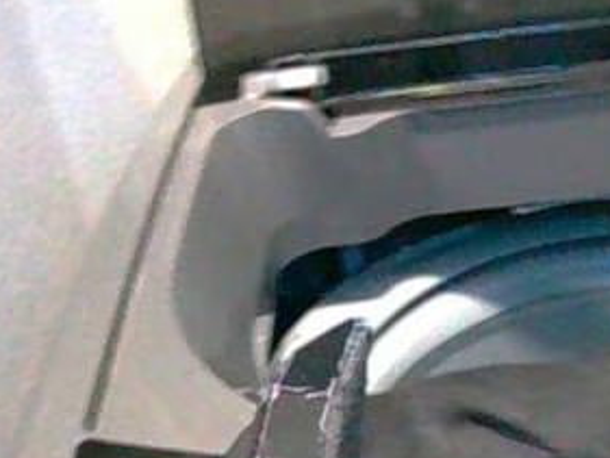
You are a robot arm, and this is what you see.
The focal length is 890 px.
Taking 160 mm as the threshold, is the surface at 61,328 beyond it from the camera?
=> Yep
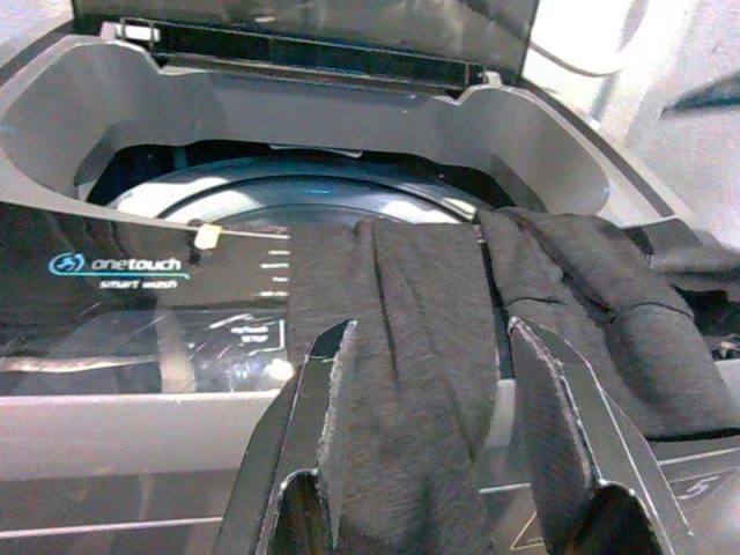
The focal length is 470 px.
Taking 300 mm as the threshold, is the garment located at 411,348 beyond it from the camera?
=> Nope
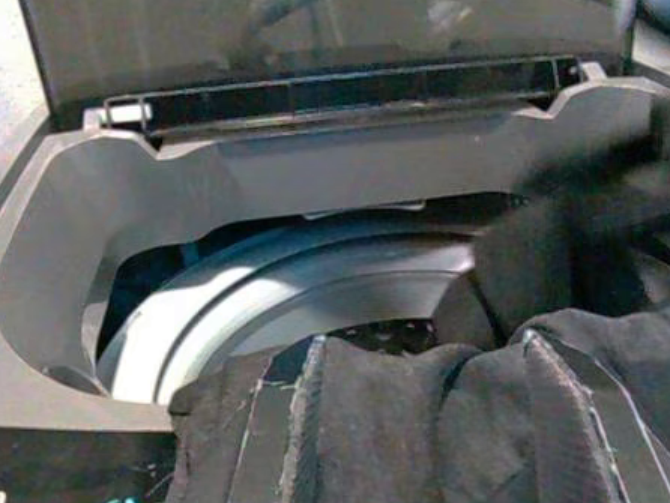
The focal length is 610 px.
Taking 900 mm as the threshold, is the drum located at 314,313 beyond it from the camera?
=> Nope
